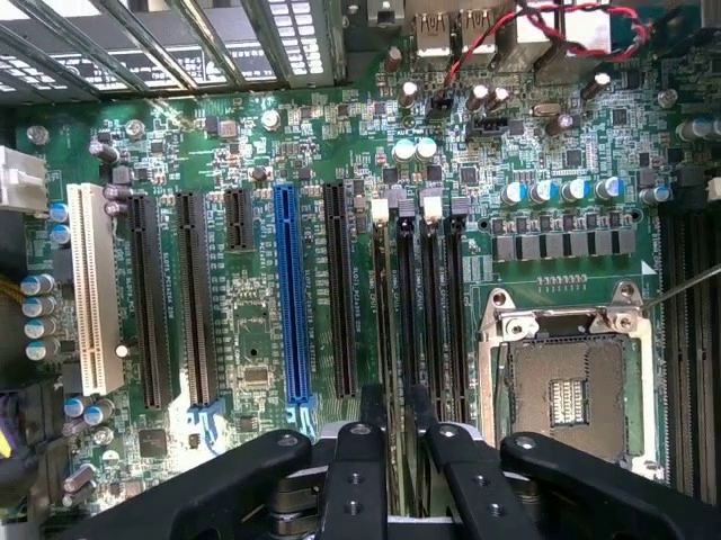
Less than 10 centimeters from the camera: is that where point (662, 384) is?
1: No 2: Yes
1
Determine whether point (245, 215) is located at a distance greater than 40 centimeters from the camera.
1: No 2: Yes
1
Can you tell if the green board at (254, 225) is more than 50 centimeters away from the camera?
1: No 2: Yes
1
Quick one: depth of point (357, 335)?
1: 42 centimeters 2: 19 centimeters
2
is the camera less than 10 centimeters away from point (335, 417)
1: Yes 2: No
2
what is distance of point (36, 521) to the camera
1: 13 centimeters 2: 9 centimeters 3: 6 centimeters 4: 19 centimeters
4
